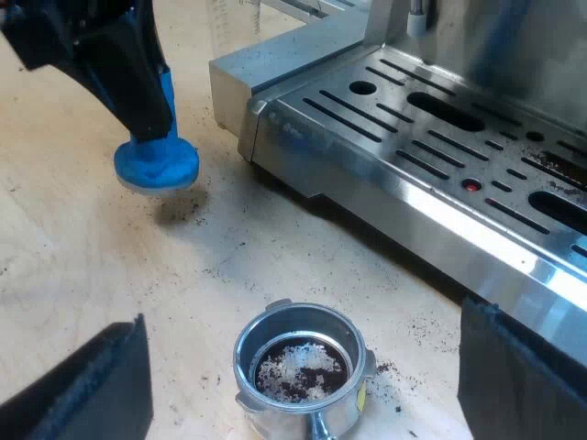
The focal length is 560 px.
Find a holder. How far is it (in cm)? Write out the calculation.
Pixel: (241, 356)
Endpoints: (234, 369), (367, 369)
Size in the image = 367 - 234 = 133 px
True size ≈ 5.7 cm
Distance from the camera = focal length · true size / size in the image = 560 · 5.7 / 133 = 24.0 cm
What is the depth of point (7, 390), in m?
0.28
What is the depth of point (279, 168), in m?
0.37
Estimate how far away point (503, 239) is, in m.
0.28
